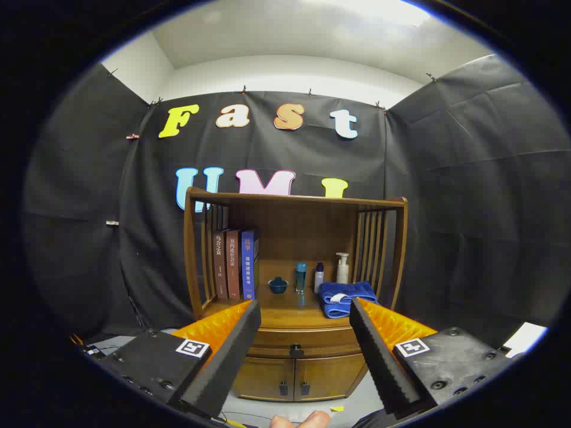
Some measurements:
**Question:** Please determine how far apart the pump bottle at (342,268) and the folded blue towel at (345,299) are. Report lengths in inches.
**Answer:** approximately 8.0 in

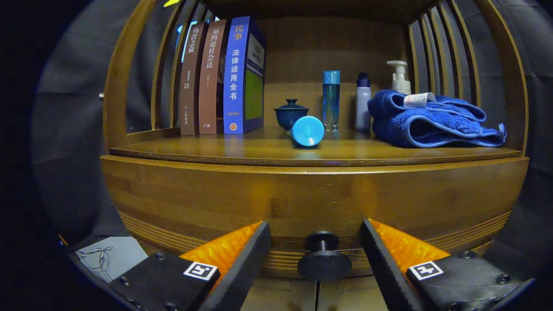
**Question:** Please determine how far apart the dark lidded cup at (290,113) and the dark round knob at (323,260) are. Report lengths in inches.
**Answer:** approximately 12.4 in

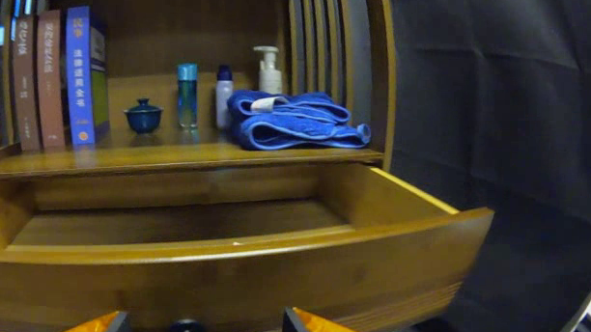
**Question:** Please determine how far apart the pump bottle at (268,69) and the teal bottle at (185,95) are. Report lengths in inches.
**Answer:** approximately 6.8 in

